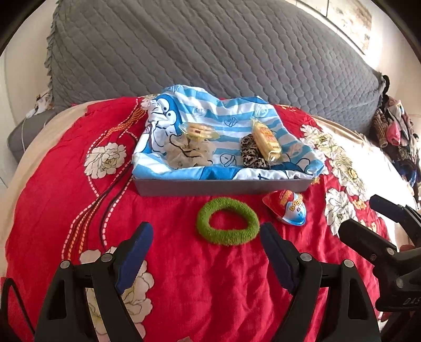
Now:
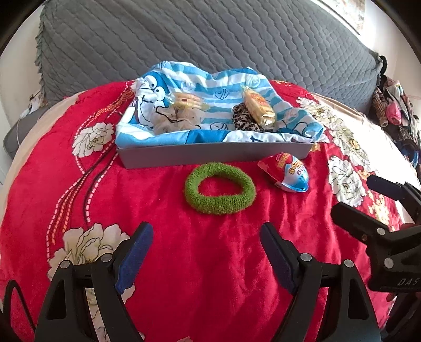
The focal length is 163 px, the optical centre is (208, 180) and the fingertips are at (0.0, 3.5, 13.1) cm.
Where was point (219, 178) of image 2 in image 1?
[227, 212]
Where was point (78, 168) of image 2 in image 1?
[91, 190]
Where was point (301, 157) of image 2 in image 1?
[301, 190]
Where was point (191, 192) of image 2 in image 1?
[204, 226]
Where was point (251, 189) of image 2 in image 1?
[255, 225]
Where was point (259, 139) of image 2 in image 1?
[265, 177]
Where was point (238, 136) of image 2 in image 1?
[247, 175]
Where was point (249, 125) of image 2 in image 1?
[256, 160]
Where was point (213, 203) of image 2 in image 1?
[223, 236]
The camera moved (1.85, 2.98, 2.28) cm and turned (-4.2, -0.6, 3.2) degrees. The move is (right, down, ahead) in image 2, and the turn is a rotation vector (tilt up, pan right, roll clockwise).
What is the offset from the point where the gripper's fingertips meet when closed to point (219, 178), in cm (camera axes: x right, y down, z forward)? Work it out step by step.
Same point in image 1: (227, 212)
Lens distortion: small
With the camera's turn undone = (227, 212) rotated by (4.2, 0.6, -3.2) degrees = (230, 199)
Parallax in y = 199 - 178 = 21 px
Pixels from centre = 199 - 180 = 19 px
Depth = (focal length · move down - pixels from centre · move ahead) / parallax = (163 · 2.98 - 19 · 2.28) / 21 = (485.74 - 43.32) / 21 = 442.42 / 21 = 21.1 cm
Right of the camera = (x - centre x) · depth / focal length = (219 - 208) · 21.1 / 163 = 1.4 cm
Down from the camera = (y - centre y) · depth / focal length = (178 - 180) · 21.1 / 163 = -0.3 cm
From the fingertips = (right, down, depth) - fingertips = (1.4, -0.3, 21.1) - (0.0, 3.5, 13.1) = (1.4, -3.8, 8.0) cm
Would closing now pinch that exact spot? no
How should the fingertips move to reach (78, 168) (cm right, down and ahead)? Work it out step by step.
Same point in image 1: (91, 190)
Lens distortion: too large to triangulate
Depth ≈ 19.7 cm
Right of the camera ≈ -20.6 cm
Down from the camera ≈ -1.9 cm
From the fingertips = (right, down, depth) - fingertips = (-20.6, -1.9, 19.7) - (0.0, 3.5, 13.1) = (-20.6, -5.4, 6.6) cm
Would closing now pinch that exact spot? no
